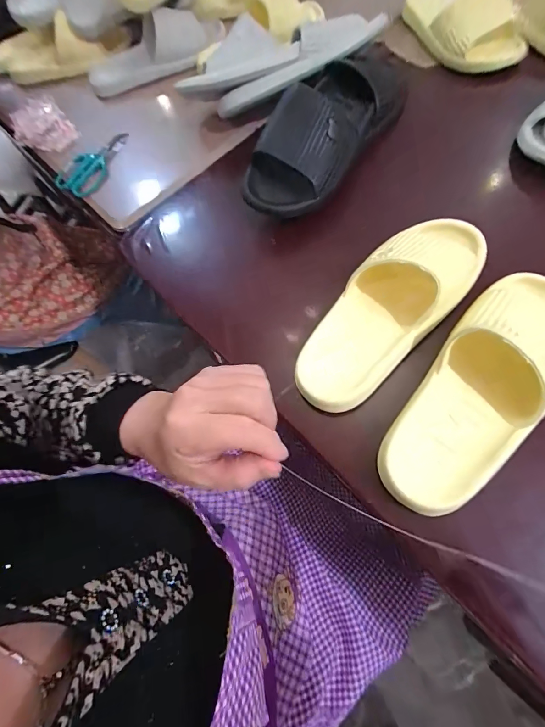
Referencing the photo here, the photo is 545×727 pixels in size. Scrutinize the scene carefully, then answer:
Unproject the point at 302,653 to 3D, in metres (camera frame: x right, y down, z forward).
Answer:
(0.036, 0.344, 0.406)

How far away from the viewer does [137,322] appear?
99.4 centimetres

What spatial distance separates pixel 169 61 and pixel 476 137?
55.7 centimetres

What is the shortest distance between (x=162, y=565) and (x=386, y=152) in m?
0.599

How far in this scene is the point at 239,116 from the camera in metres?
0.564

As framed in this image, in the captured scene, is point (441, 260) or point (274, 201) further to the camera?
point (274, 201)

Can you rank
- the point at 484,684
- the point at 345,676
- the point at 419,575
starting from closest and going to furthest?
1. the point at 345,676
2. the point at 419,575
3. the point at 484,684

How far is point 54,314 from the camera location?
0.824m

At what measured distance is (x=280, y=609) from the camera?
407mm

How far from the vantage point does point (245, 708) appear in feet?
0.747

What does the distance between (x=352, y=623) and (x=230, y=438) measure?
400 mm

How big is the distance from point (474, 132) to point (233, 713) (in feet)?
2.549

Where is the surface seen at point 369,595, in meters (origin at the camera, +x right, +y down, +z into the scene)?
(0.133, 0.317, 0.465)

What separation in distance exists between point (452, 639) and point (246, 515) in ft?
2.782

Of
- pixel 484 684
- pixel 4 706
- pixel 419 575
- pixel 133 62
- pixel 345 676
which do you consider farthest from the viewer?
pixel 484 684

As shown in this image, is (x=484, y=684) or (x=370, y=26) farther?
(x=484, y=684)

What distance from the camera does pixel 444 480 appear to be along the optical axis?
0.991 ft

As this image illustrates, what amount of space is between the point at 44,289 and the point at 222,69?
62.6cm

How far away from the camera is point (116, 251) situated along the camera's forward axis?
0.949 metres

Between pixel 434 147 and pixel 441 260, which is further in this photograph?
pixel 434 147

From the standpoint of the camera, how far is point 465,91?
542 mm

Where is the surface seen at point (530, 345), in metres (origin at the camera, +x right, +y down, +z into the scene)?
(0.218, -0.015, 0.289)

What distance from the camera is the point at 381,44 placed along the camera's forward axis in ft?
1.994
